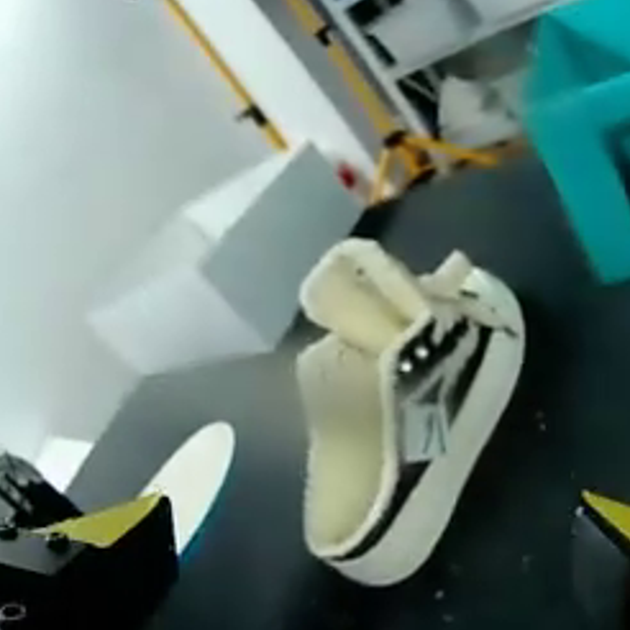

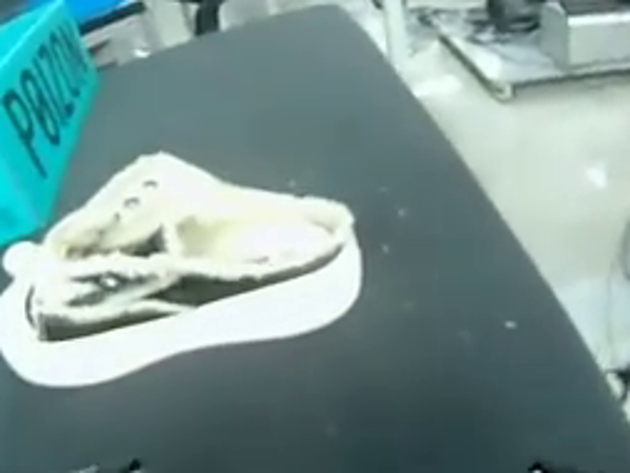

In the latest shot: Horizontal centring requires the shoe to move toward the right.
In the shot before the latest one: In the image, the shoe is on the right.
